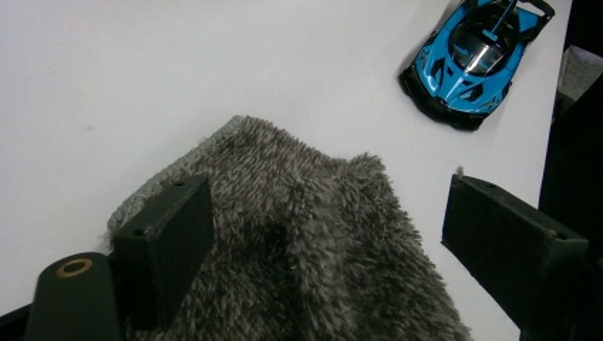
What's the range from the camera to the cloth near (x=306, y=242) in inches?
Approx. 3.8 inches.

How far is the cloth near (x=306, y=242) located from the blue toy car near (x=474, y=60) in inches?
Approx. 7.8 inches.

How far is the blue toy car near (x=474, y=60) from me, looking through this camera in inches?
Approx. 8.5 inches.

Distance of the spot at (x=415, y=74) from the lens in inches?
Approx. 8.4 inches.

What's nearer the camera in this picture, the spot at (x=559, y=56) or the spot at (x=491, y=155)?
The spot at (x=491, y=155).

Not the pixel distance, the real one: how far is the spot at (x=253, y=237) from the spot at (x=487, y=169) in inches?
Approx. 6.7 inches.

Please tell me the depth of the spot at (x=585, y=67) as seen from the camera. [inches]
Approx. 60.9 inches.

Is the distance from the camera to the spot at (x=487, y=169) smaller than the distance from the camera to the spot at (x=81, y=218)?
No.

